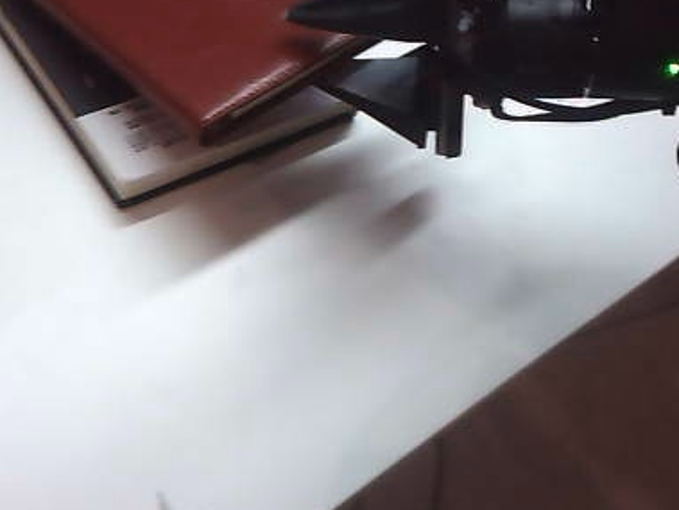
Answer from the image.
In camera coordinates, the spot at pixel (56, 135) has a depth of 46.3 centimeters.
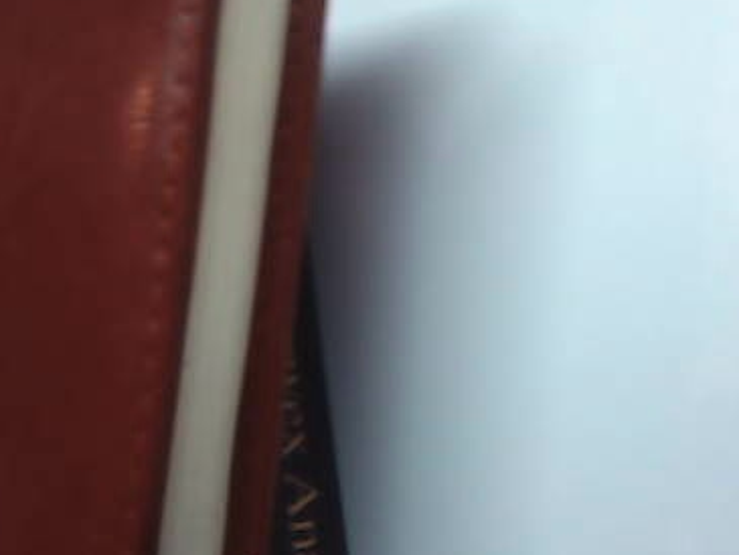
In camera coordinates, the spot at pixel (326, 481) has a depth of 14.7 centimeters.
